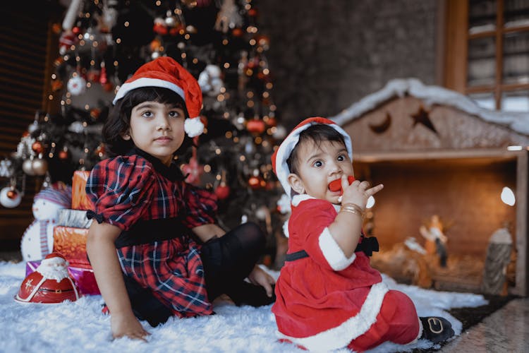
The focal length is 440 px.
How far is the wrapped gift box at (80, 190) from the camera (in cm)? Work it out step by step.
Edge pixels: (81, 170), (81, 210)
True span: about 14.8 cm
Apparent span = 210 - 170 = 40 px
Distance from the camera = focal length * true span / apparent span = 440 * 14.8 / 40 = 162.8 cm
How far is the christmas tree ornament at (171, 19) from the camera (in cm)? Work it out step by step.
Edge pixels: (170, 10), (170, 27)
True span: about 8.9 cm
Apparent span = 27 - 10 = 17 px
Distance from the camera = focal length * true span / apparent span = 440 * 8.9 / 17 = 230.4 cm
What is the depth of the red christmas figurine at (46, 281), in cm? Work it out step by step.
Edge pixels: (15, 295), (79, 295)
True span: about 19.2 cm
Apparent span = 79 - 15 = 64 px
Distance from the camera = focal length * true span / apparent span = 440 * 19.2 / 64 = 132.0 cm
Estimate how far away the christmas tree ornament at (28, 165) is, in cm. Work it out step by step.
Edge pixels: (30, 156), (31, 175)
True span: about 9.5 cm
Apparent span = sqrt((31 - 30)^2 + (175 - 156)^2) = 19 px
Distance from the camera = focal length * true span / apparent span = 440 * 9.5 / 19 = 220.0 cm
